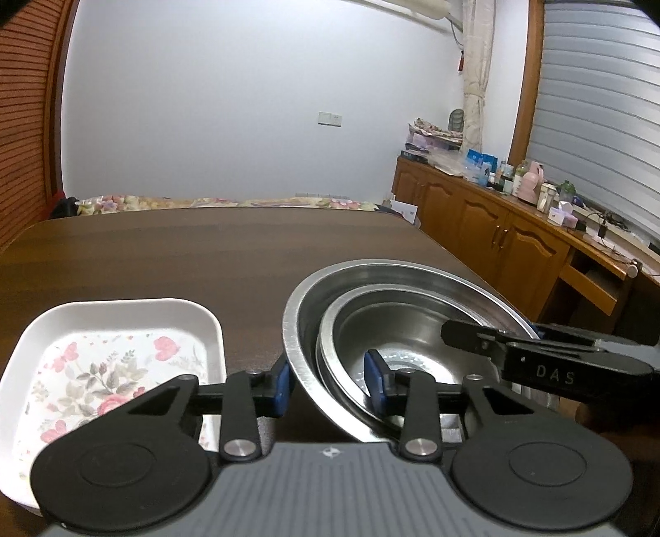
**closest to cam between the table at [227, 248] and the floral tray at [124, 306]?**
The floral tray is closer to the camera.

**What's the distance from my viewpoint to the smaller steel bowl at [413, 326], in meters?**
The camera is 0.214 meters from the smaller steel bowl at [413, 326].

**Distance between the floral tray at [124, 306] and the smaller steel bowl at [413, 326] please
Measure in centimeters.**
They're about 20.6 centimeters apart.

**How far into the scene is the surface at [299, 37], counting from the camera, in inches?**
That's 60.3 inches.

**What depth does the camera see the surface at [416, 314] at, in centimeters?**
About 21.4 centimeters from the camera.

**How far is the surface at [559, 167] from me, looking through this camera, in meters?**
1.358 meters, roughly.

